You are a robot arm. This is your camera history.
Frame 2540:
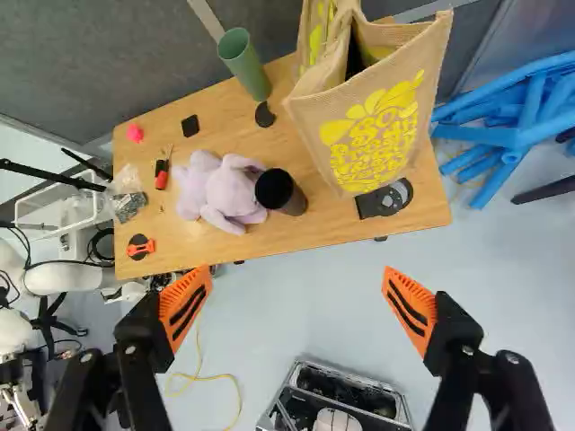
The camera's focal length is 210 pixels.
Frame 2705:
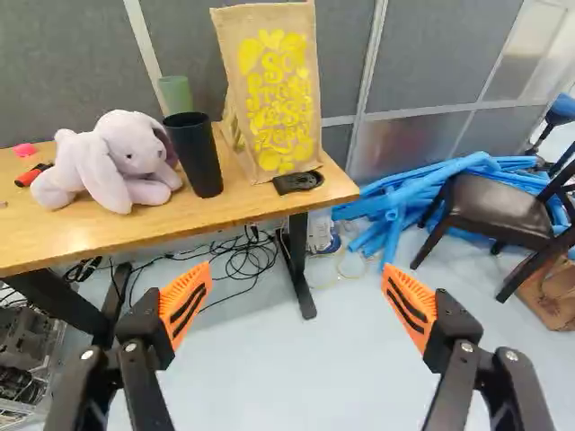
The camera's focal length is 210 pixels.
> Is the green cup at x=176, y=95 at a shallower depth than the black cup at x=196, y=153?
No.
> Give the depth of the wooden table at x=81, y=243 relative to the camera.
41.3 cm.
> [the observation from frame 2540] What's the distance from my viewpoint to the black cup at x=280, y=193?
55.3 cm.
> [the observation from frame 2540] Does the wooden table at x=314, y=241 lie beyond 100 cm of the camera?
No.
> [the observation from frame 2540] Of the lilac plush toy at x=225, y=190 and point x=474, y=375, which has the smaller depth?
Point x=474, y=375.
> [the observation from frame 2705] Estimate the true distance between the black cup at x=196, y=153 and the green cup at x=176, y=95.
39.3 cm.
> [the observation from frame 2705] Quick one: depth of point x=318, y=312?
105.4 cm.
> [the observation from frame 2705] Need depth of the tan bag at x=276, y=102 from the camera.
47.5 cm.
